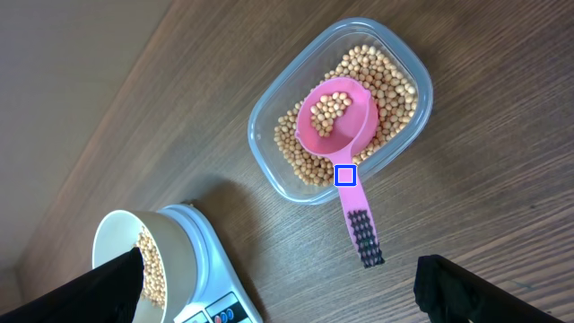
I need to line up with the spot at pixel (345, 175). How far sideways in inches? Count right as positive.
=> 1.9
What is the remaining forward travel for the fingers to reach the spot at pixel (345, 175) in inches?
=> 5.4
